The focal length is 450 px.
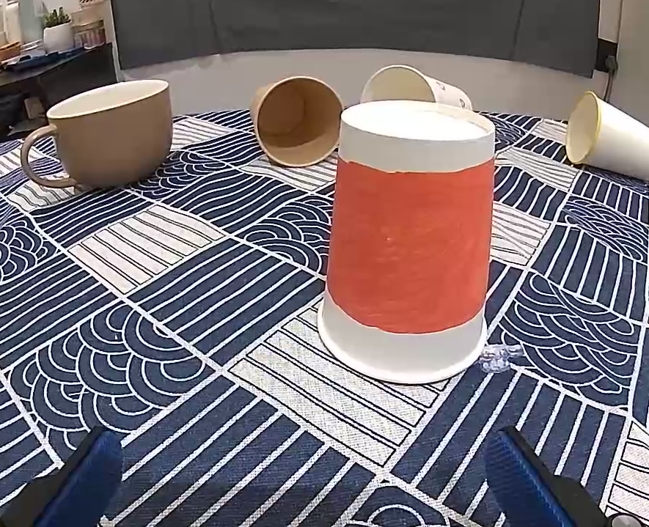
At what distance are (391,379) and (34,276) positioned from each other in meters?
0.205

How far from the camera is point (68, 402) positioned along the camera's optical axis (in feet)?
0.501

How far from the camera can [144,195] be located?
30.5cm

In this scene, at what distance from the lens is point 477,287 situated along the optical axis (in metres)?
0.158

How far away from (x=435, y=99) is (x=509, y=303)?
18.0cm

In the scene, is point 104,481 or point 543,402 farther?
point 543,402

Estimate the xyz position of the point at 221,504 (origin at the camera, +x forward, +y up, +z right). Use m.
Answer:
(0.123, -0.074, -0.032)

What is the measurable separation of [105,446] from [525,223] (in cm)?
27.1

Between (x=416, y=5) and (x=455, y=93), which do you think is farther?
(x=416, y=5)

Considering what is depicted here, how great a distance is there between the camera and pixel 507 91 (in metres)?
0.980

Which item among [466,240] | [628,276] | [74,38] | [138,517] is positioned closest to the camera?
[138,517]

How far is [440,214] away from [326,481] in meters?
0.092

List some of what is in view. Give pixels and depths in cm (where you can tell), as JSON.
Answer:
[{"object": "tan mug", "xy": [113, 130], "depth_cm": 28.1}, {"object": "orange band", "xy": [410, 244]}, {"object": "blue patterned tablecloth", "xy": [171, 354], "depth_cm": 17.8}]

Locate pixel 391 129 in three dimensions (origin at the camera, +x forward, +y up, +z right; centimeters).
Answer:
(13.4, 4.1, 2.1)

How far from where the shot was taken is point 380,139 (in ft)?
0.429

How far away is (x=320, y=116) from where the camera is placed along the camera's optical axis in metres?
0.350

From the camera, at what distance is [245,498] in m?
0.125

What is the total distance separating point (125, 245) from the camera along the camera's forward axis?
0.817ft
